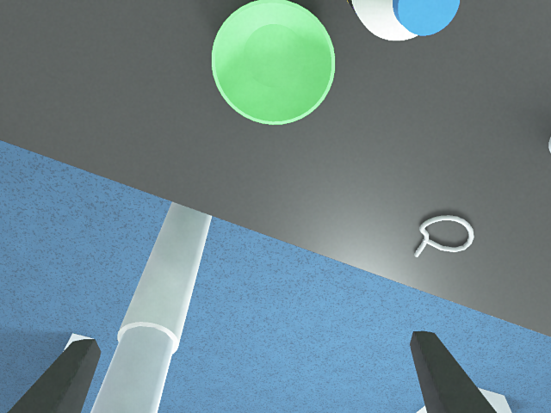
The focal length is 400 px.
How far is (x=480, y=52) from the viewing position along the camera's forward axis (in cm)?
37.0

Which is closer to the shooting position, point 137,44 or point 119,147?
point 137,44

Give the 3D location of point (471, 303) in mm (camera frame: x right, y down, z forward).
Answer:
(284, 140, 572)

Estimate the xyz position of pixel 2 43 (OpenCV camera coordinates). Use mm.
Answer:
(-252, -151, 381)

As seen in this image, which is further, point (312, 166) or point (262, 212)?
point (262, 212)

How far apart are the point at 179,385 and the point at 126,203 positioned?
3.605 ft

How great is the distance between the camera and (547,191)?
0.457 meters

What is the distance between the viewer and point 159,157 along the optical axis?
1.466 ft

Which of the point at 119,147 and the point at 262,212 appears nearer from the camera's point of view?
the point at 119,147

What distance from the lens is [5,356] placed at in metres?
1.878

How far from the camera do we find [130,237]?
1.442 metres

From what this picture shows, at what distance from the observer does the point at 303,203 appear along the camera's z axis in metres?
0.477

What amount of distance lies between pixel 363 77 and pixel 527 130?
0.187 m

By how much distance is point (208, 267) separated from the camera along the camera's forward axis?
1.517m

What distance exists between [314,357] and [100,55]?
171.0 cm

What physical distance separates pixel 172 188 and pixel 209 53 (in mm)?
163

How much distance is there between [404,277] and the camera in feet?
1.788
